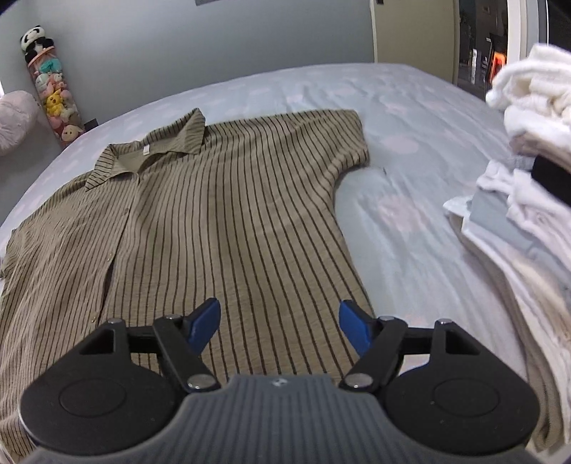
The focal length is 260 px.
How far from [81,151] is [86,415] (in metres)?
1.055

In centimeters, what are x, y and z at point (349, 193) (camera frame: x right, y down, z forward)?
(8.9, -6.9, 34.4)

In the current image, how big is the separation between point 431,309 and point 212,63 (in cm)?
185.3

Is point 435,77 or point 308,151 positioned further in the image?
point 435,77

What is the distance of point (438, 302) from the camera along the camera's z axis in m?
0.222

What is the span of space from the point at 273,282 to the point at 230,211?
0.437 feet

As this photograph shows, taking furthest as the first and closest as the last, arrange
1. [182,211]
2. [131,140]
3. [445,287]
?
[131,140]
[182,211]
[445,287]

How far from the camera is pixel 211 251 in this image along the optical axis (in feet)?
0.960

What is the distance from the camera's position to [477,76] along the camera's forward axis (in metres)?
2.041

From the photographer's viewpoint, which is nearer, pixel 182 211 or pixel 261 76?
pixel 182 211

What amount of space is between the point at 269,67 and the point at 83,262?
1672 millimetres

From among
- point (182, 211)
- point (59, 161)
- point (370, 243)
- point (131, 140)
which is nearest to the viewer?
point (370, 243)

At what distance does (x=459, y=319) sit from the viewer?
205mm

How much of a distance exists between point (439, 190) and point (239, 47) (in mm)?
1667

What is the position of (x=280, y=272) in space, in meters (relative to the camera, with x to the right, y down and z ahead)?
(-0.001, 0.028, 0.270)

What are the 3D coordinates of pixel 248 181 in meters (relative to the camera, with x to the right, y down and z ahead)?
(-0.050, -0.094, 0.392)

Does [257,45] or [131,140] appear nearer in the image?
[131,140]

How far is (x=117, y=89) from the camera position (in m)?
1.457

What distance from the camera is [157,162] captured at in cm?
47.3

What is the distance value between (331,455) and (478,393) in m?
0.039

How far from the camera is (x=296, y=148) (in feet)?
1.444

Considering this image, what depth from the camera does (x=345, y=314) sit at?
4.67 inches

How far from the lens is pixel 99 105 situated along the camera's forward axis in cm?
151.5
